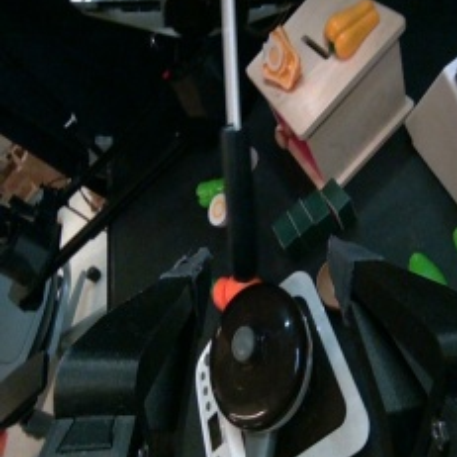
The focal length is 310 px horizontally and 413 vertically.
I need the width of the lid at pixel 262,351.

106 millimeters

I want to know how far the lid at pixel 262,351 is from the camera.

307 millimeters

